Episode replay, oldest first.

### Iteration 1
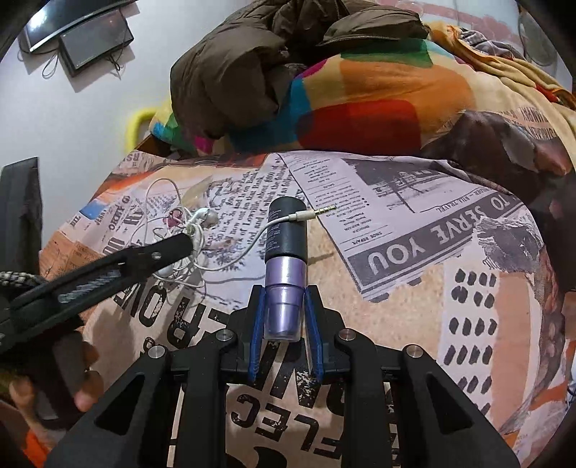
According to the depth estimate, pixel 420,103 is 20.0 cm from the camera.

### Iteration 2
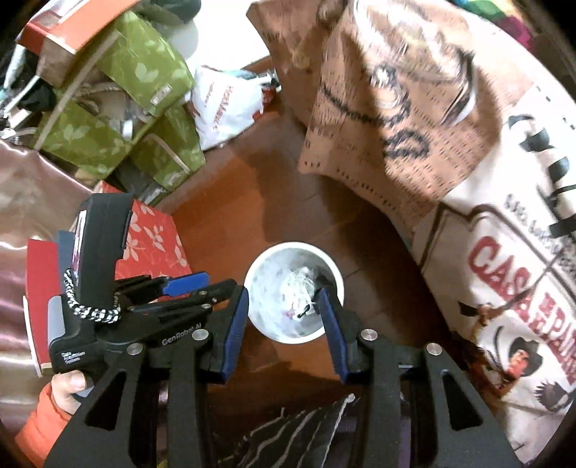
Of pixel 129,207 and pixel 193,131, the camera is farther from pixel 193,131.
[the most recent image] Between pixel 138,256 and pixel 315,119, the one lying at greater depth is pixel 138,256.
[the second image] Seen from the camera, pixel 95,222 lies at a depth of 8.7 cm.
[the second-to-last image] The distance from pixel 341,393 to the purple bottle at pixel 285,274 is 7.9 cm.
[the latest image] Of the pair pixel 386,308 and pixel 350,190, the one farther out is pixel 350,190.
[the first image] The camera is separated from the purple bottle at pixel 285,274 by 11.7 cm.
